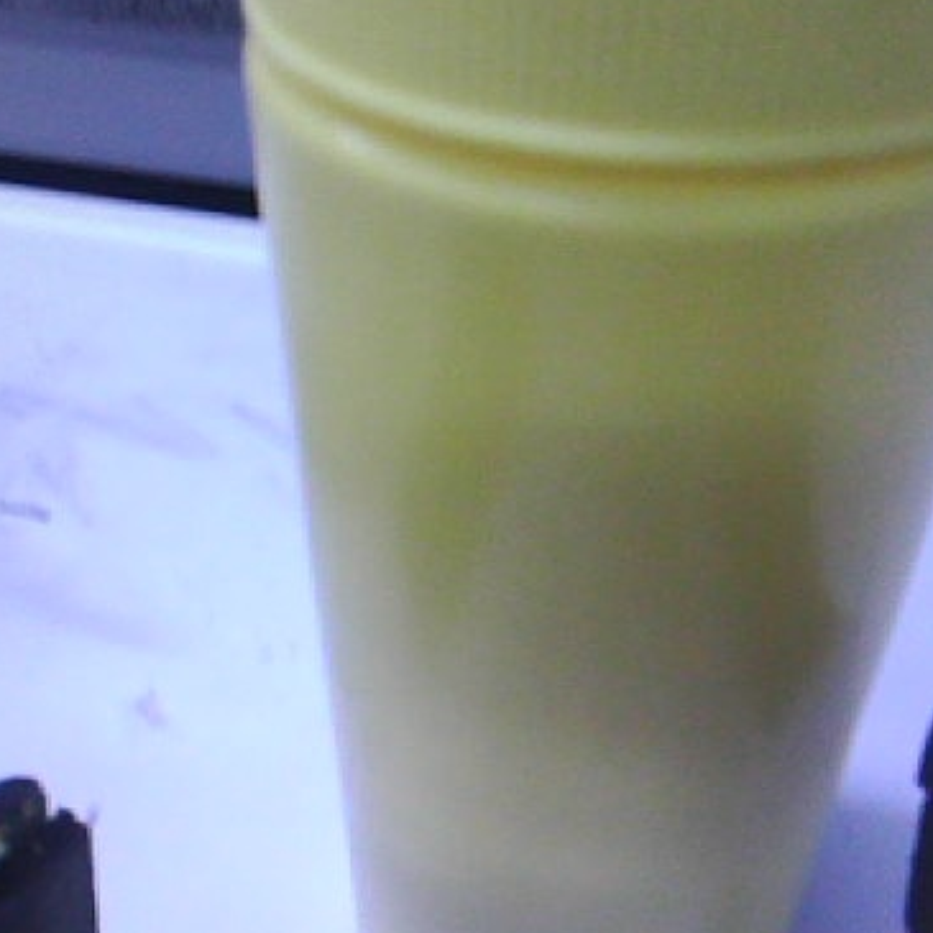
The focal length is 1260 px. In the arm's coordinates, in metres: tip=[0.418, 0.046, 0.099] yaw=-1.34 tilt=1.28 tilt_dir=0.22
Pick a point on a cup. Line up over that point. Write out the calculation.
Cup: at (647, 210)
Going straight down, the gripper lands at: (500, 857)
Error right in the picture ≈ 0.009 m
Error up in the picture ≈ 0.003 m
Picture right, in the arm's axes = (cos(yaw), sin(yaw)) = (cos(-1.34), sin(-1.34)) = (0.229, -0.973)
Picture up, in the arm's axes = (-sin(yaw), cos(yaw)) = (0.973, 0.229)
Move = error right · picture right + error up · picture up = 0.009 · (0.229, -0.973) + 0.003 · (0.973, 0.229) = (0.005, -0.008) m
Target = tip + move = (0.418, 0.046) + (0.005, -0.008) = (0.423, 0.038) m
Distance to move = √(0.005² + (-0.008)²) = 0.009 m
Lined up before the move (within 0.02 m)? 0.009 < 0.02, so yes
